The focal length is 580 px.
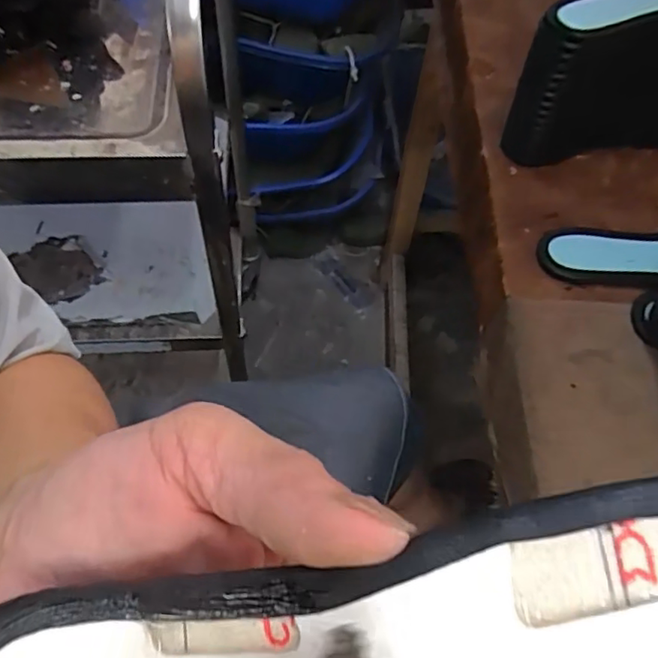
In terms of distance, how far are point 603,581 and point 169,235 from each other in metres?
0.79

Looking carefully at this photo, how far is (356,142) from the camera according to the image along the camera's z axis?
42.64 inches

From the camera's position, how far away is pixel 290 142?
107.0 centimetres

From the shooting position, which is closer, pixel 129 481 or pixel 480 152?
pixel 129 481

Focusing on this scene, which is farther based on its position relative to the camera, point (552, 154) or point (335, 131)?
point (335, 131)

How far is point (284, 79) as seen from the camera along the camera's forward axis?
3.489ft

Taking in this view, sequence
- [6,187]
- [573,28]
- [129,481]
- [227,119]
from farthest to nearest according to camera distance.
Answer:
1. [227,119]
2. [6,187]
3. [573,28]
4. [129,481]

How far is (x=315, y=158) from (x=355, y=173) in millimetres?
135

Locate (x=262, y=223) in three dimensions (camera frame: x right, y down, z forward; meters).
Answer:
(-0.151, -0.227, 1.310)

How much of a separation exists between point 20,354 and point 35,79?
0.36 m

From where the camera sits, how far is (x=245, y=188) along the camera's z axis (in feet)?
3.77

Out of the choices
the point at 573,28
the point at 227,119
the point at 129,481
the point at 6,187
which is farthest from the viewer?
the point at 227,119

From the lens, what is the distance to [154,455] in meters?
0.13

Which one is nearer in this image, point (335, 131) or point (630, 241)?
point (630, 241)

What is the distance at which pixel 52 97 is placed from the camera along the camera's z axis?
0.55 meters

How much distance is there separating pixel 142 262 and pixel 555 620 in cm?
77.4

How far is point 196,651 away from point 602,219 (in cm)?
51.8

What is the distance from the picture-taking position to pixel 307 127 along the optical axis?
3.414 feet

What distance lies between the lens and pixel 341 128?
1053 millimetres

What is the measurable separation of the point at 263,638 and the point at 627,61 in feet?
1.76

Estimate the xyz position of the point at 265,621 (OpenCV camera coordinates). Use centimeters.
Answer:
(-1.3, 6.0, 11.5)

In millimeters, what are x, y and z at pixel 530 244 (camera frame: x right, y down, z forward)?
(168, -68, 505)

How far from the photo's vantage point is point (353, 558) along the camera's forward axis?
107mm
